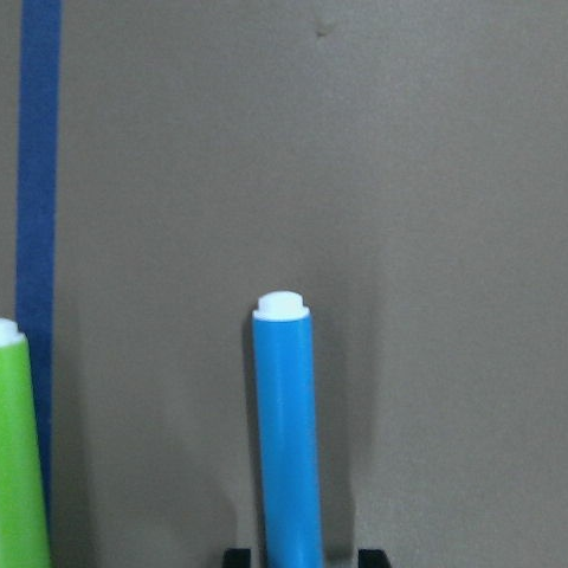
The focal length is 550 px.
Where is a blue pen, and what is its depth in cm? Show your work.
Pixel: (283, 336)
Edges: (260, 431), (315, 428)
Size in pixels = sqrt((315 - 260)**2 + (431 - 428)**2) = 55 px
Physical size ~ 1.5 cm
Distance = focal length * physical size / size in pixels = 550 * 1.5 / 55 = 15.0 cm
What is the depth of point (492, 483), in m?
0.166
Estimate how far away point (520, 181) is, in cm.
15.9
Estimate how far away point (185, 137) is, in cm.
15.0
